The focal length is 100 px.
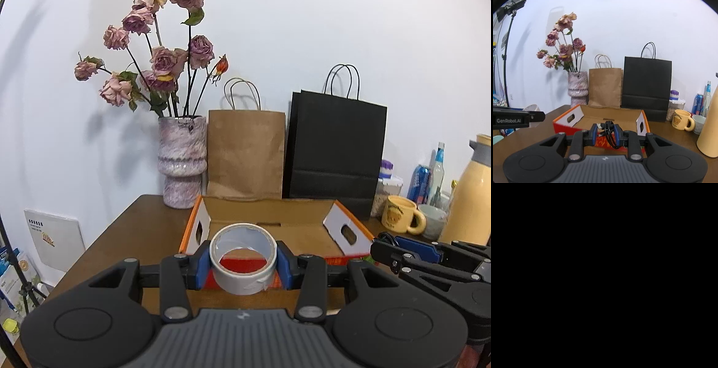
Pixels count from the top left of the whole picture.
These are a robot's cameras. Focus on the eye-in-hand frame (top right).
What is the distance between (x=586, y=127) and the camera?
1.474 feet

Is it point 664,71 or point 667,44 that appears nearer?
point 664,71

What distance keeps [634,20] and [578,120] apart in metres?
0.689

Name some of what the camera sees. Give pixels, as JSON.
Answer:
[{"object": "coiled black cable", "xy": [609, 131]}]

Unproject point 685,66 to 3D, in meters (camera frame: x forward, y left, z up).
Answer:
(0.489, -0.497, 0.221)

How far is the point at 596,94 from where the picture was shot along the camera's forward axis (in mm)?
631

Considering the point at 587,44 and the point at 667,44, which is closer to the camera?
the point at 667,44

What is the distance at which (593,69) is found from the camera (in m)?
0.622

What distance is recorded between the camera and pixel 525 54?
2.663ft

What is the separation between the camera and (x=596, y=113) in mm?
538

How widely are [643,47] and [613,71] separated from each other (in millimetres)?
235

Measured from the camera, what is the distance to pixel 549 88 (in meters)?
0.811

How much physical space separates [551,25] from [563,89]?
2.019 feet

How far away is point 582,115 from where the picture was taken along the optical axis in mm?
550

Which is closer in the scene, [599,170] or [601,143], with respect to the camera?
[599,170]

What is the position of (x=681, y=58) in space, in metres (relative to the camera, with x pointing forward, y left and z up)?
(0.484, -0.471, 0.269)

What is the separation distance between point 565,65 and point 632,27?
48.0 cm

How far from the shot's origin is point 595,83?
0.627 metres
